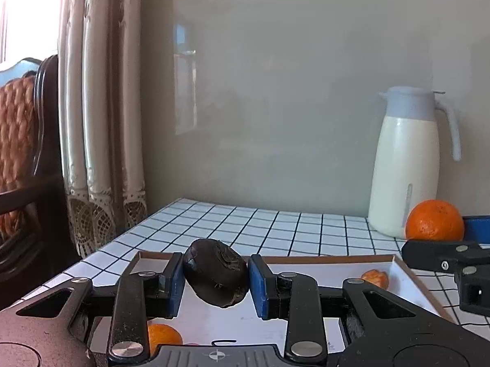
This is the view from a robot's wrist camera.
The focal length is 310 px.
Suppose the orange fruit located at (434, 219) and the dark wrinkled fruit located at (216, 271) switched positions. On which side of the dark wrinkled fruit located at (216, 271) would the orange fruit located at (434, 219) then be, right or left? left
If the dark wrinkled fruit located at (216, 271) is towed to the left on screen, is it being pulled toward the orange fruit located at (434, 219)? no
